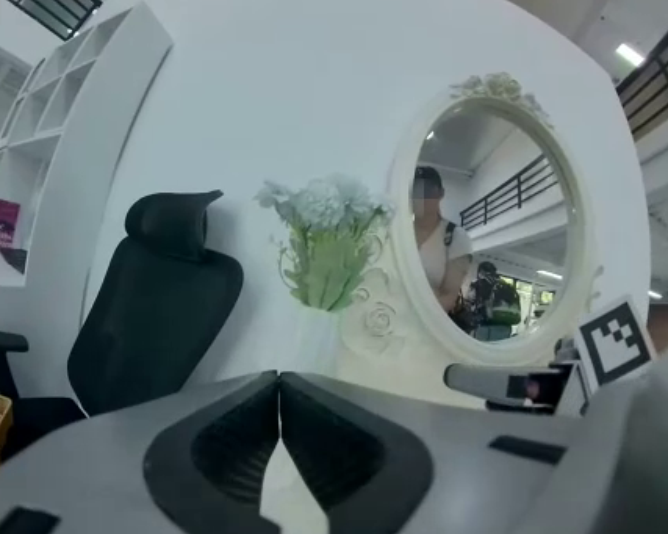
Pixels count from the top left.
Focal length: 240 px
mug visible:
No
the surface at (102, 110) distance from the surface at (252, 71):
0.562 metres
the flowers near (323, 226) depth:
0.214 metres
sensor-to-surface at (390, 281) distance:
0.490 metres
